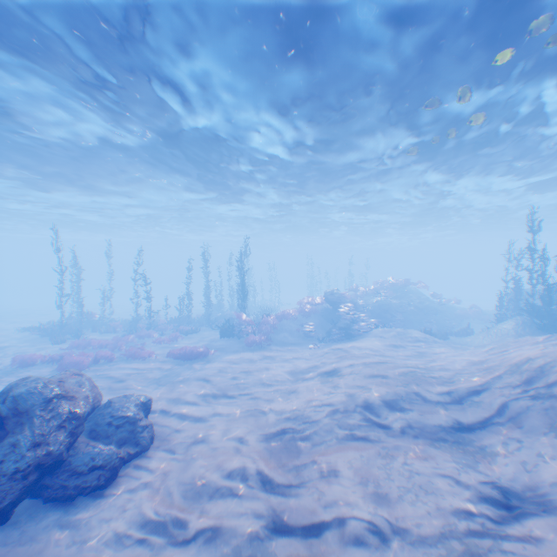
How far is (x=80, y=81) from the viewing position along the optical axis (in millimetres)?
11219

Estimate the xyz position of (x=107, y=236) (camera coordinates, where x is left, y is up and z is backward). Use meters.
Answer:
(33.68, 8.31, -54.84)

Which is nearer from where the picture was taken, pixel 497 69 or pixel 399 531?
pixel 399 531

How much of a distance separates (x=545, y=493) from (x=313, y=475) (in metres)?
4.26

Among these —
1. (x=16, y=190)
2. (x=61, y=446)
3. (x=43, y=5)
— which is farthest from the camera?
(x=16, y=190)

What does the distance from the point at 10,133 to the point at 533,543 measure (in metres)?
24.8

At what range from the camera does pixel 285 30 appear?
8898mm

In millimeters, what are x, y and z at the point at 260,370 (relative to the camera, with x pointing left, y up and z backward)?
(875, -4502, -13656)

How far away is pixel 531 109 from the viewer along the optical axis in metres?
13.2

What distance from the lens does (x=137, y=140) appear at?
16.1 metres

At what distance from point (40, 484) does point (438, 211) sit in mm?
39280

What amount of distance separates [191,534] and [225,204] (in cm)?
2871

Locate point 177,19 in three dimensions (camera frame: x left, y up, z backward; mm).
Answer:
(3103, 7924, -8523)

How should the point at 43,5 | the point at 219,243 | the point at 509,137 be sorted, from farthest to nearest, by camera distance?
the point at 219,243
the point at 509,137
the point at 43,5

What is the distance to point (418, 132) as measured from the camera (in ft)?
50.2

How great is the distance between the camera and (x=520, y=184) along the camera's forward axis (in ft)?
78.6

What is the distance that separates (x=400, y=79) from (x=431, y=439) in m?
12.8

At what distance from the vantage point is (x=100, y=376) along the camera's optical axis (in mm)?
13516

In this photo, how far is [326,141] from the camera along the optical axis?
1628 centimetres

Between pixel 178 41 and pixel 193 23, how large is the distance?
0.97 m

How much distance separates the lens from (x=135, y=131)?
15.2 meters

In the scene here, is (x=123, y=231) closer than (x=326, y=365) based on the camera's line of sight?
No
